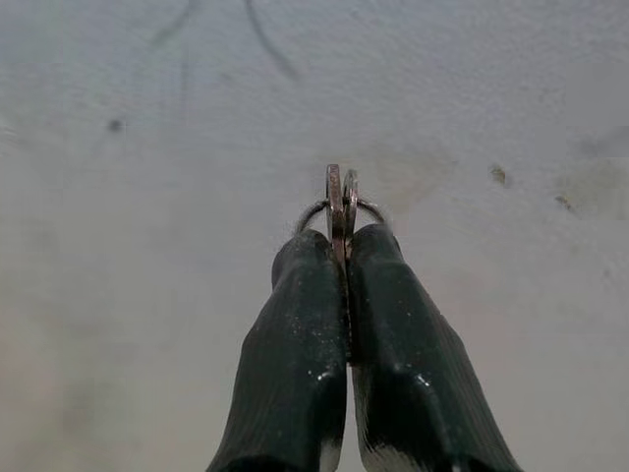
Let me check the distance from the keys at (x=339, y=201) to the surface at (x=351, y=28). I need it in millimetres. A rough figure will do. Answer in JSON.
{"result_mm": 125}
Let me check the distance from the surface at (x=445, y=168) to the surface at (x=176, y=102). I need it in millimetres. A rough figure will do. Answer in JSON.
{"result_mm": 164}
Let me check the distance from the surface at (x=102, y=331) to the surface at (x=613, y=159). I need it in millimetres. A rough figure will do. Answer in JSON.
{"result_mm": 386}
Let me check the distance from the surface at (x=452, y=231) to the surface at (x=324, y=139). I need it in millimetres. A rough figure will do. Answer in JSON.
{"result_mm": 87}
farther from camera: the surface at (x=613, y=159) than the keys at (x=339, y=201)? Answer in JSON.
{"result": true}
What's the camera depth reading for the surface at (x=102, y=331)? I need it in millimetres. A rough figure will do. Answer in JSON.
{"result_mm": 350}
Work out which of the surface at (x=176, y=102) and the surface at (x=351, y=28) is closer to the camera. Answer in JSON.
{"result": "surface at (x=351, y=28)"}
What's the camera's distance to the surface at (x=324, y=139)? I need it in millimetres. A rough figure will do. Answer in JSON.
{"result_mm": 218}
